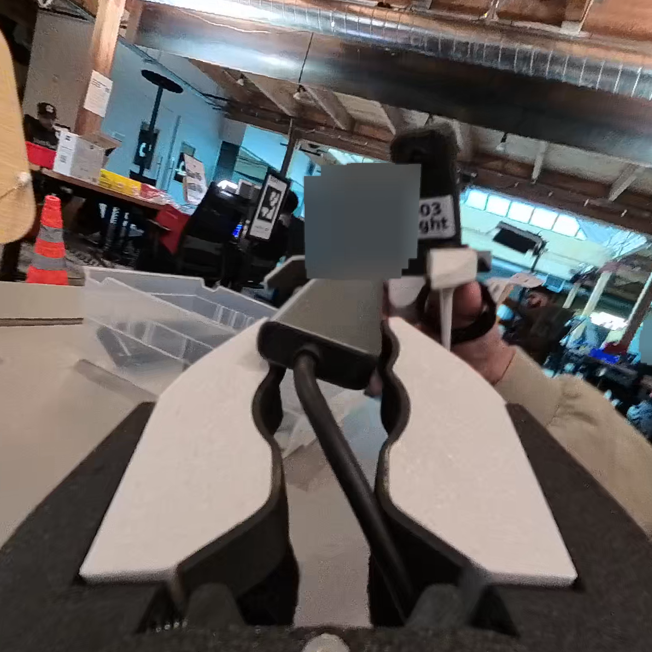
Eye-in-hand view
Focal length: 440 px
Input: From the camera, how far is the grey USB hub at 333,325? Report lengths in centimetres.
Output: About 10.7 cm.
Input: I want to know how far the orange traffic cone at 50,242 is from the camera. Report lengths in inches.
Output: About 70.9 in.
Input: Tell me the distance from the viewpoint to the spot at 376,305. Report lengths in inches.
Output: About 5.1 in.
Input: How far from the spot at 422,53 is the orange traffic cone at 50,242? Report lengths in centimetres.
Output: About 369.2 cm.
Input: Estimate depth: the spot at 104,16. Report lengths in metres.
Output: About 5.219 m.
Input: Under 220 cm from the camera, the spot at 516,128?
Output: No.
